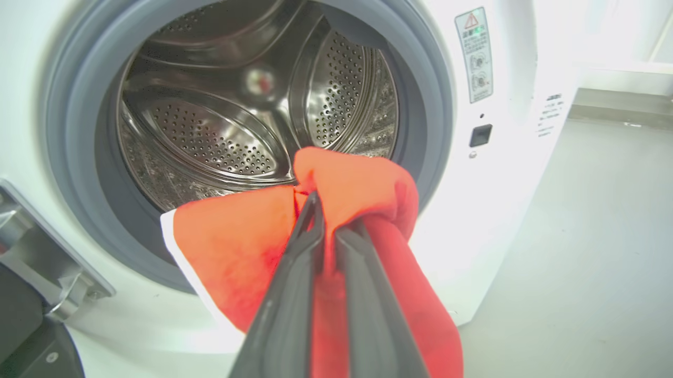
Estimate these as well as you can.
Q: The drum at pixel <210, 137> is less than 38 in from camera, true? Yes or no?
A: yes
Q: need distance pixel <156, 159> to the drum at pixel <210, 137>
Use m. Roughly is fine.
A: 0.12
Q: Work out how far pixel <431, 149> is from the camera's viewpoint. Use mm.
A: 261
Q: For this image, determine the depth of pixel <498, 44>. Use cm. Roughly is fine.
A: 22
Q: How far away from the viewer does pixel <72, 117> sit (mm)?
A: 162
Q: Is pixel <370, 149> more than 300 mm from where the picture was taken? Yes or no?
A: yes
